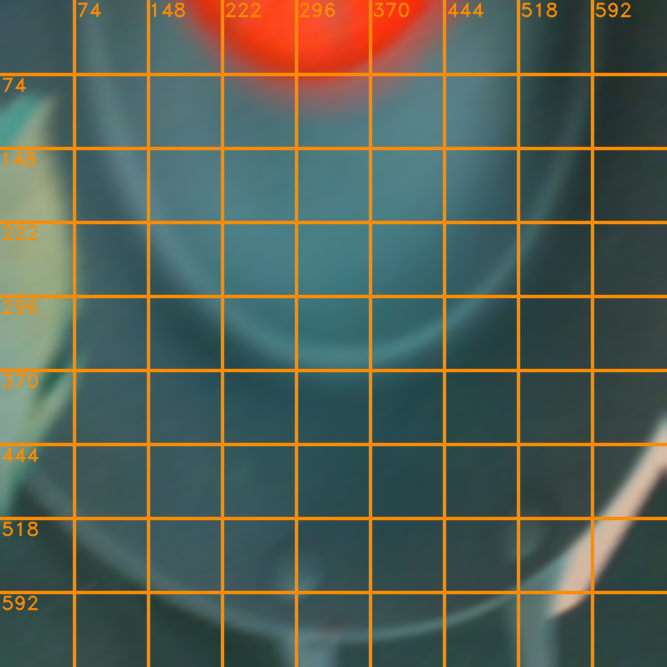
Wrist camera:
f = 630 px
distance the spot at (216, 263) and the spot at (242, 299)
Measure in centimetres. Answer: 1 cm
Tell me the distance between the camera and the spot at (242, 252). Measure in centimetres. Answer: 15 cm
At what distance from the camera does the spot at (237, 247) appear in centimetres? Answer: 15 cm
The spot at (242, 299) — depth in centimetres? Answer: 15 cm
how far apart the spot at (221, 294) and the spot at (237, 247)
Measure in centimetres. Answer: 1 cm
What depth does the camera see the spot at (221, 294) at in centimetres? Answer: 15 cm
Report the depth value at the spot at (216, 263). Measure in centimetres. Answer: 15 cm
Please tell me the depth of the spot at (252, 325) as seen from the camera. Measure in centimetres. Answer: 15 cm
